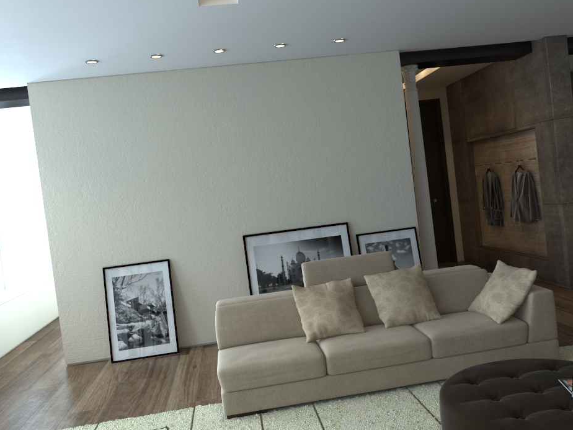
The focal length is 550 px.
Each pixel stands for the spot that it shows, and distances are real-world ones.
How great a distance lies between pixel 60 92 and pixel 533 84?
5504mm

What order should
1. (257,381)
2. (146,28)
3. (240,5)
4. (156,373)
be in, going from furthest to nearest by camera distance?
(156,373)
(146,28)
(240,5)
(257,381)

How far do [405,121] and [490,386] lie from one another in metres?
3.76

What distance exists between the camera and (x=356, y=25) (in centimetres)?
504

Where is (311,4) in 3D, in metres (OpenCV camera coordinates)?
(0.20, -1.65, 4.29)

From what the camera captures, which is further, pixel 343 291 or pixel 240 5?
pixel 343 291

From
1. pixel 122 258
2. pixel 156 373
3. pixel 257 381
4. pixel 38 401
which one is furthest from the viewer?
pixel 122 258

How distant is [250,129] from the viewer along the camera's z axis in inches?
237

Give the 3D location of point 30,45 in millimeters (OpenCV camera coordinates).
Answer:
(-2096, -1388, 4538)

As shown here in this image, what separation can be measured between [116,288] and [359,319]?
2812 mm

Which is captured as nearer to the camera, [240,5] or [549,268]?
[240,5]

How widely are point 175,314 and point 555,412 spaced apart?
4096mm

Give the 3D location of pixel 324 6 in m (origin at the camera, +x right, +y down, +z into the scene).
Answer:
(0.30, -1.67, 4.39)

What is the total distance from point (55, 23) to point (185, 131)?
2033 mm

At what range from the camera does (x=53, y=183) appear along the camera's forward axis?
229 inches

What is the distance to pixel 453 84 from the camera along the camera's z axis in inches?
353

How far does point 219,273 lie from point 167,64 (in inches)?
89.4

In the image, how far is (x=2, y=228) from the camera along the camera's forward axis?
7742mm

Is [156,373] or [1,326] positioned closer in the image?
[156,373]

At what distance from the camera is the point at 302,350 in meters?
4.06

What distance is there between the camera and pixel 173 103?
19.5ft

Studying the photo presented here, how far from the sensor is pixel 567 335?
4846 millimetres

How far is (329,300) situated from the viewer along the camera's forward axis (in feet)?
14.4
